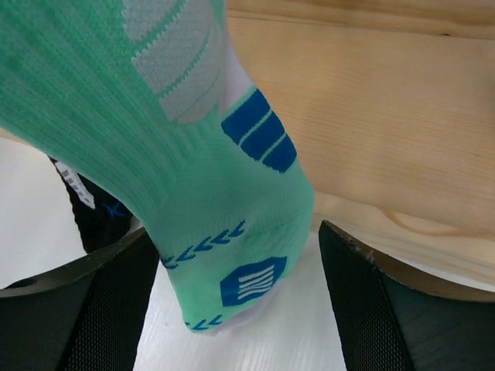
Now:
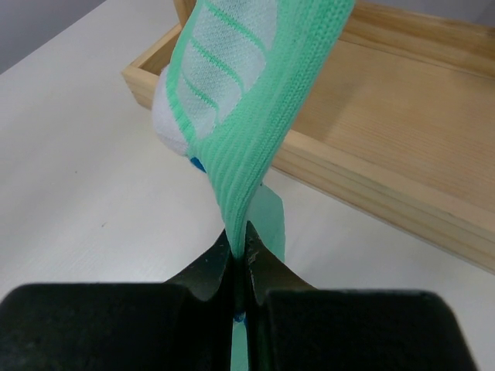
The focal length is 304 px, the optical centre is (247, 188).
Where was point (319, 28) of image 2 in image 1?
moved
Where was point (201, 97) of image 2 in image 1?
moved
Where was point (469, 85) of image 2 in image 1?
[309, 36]
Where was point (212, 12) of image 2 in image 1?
moved
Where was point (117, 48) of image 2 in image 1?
out of view
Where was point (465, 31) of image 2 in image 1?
out of view
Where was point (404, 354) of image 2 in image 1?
on the gripper
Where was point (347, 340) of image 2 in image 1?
on the gripper
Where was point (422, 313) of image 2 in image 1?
on the gripper
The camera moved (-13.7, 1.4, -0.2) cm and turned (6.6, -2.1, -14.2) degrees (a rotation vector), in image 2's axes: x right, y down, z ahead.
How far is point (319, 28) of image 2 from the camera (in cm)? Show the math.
In image 1: it moved, so can't triangulate
Depth by eye ≈ 6.8 cm
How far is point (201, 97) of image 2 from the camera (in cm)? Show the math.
In image 1: it moved, so can't triangulate
Depth by eye ≈ 11.2 cm
